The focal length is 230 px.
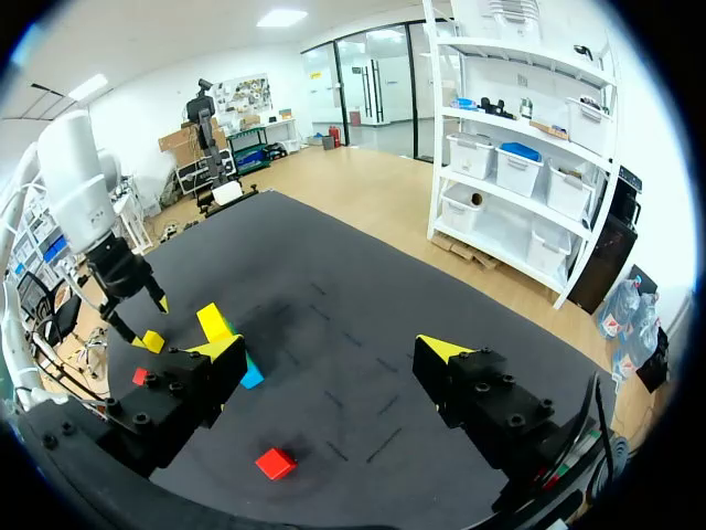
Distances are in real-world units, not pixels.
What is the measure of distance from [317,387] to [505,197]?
1.33m

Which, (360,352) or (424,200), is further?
(424,200)

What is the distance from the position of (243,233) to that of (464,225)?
1351 mm

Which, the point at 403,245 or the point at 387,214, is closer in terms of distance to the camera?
the point at 403,245

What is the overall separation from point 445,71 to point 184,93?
359.6 centimetres

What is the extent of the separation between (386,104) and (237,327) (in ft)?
12.11

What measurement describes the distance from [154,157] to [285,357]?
3983 millimetres

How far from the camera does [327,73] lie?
10.530ft

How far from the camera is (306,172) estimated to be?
3.08m

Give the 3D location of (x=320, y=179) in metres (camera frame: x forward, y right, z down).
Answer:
(2.815, -0.224, -0.978)

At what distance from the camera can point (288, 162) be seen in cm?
360.4

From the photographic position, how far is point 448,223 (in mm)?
1487

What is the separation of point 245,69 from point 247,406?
14.574 feet

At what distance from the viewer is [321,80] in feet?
11.09

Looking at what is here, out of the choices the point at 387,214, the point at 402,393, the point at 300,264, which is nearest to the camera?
the point at 402,393

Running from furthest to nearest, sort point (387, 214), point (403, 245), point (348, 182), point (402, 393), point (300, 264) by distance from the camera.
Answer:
point (348, 182) > point (387, 214) > point (403, 245) > point (300, 264) > point (402, 393)

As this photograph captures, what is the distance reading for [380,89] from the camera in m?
2.86

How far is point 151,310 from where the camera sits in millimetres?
401

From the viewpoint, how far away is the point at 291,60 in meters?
3.11

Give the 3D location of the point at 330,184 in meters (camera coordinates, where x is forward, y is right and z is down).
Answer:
(2.648, -0.093, -0.849)

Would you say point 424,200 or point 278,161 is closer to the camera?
point 424,200

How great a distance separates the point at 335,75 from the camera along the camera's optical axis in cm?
313.9

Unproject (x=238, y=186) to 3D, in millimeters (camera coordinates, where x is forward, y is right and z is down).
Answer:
(2515, -1184, -850)
